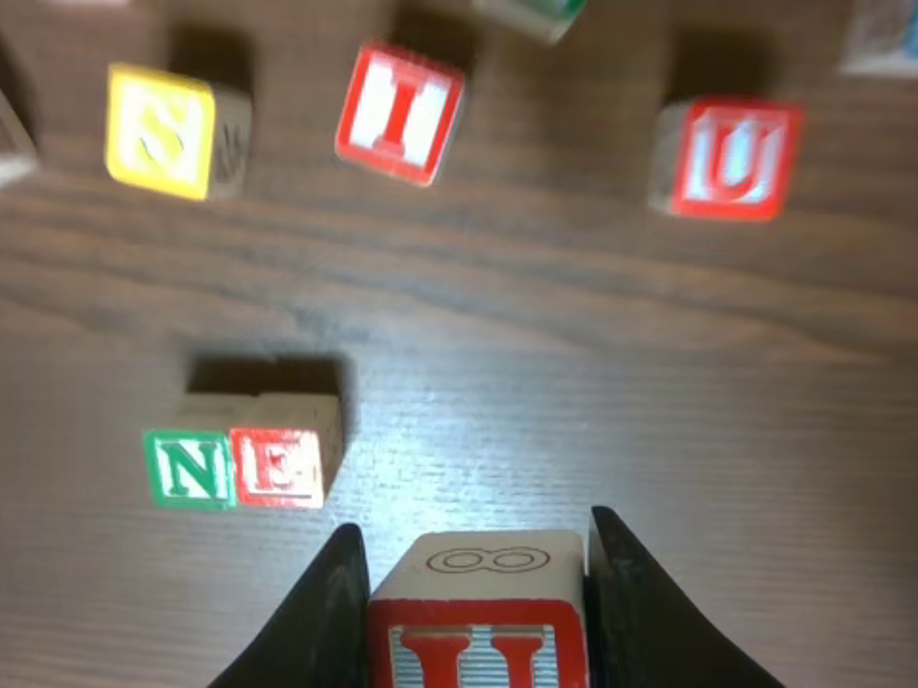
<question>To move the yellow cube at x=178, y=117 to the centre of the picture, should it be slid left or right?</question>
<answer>right</answer>
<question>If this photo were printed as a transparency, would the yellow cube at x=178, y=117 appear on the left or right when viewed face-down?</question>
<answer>right</answer>
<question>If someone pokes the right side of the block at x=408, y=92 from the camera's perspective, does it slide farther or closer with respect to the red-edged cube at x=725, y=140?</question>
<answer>farther</answer>
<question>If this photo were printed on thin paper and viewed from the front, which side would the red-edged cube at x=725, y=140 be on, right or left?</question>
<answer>right</answer>
